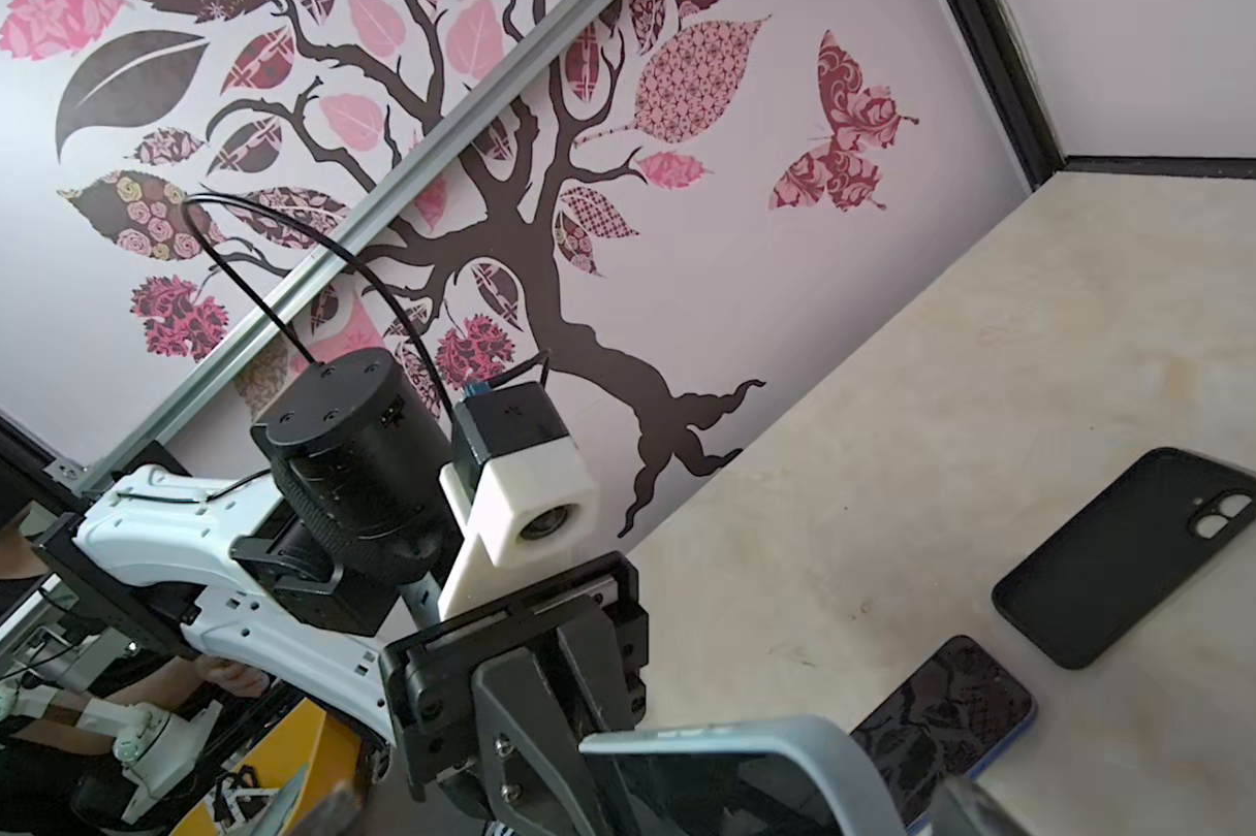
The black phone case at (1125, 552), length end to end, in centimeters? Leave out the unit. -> 15.2
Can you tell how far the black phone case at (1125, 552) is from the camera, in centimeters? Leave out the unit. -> 42.7
